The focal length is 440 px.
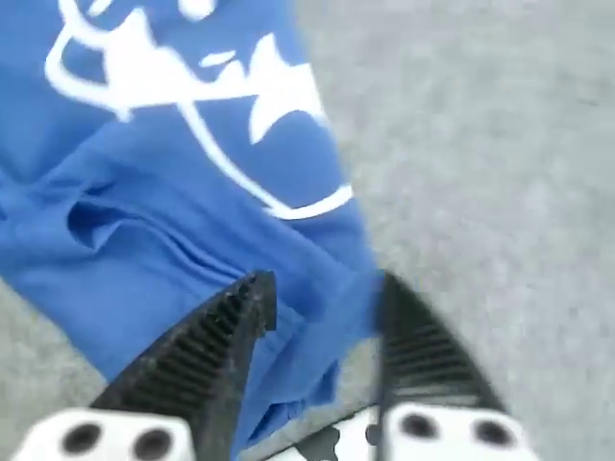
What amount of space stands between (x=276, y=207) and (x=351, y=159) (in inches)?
1.66

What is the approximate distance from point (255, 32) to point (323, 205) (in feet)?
0.23

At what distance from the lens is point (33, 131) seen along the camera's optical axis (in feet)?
0.49

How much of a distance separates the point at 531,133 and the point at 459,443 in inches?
7.16

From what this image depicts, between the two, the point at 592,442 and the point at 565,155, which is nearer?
the point at 565,155

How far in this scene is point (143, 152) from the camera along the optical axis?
152 mm

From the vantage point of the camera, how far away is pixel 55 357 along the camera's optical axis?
17.4cm

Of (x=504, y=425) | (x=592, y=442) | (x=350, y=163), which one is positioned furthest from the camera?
(x=592, y=442)

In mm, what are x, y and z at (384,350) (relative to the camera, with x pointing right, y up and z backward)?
(18, -28, -97)

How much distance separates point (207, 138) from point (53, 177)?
0.176 ft

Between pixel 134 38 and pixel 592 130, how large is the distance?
0.22 m

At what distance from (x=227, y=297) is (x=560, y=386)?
0.24 m

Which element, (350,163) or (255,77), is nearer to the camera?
(255,77)

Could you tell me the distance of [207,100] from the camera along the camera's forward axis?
0.16m

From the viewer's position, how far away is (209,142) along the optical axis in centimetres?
16.2

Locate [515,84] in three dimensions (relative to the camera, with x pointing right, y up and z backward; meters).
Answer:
(0.098, 0.066, -0.202)

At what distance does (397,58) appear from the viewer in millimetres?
183

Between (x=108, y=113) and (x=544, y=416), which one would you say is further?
(x=544, y=416)

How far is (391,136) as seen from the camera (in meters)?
0.19

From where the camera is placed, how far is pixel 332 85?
17.8cm

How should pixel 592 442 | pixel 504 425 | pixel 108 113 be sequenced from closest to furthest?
1. pixel 504 425
2. pixel 108 113
3. pixel 592 442

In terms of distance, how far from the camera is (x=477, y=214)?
0.22 m

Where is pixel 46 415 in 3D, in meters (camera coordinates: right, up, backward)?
(-0.104, -0.077, -0.179)
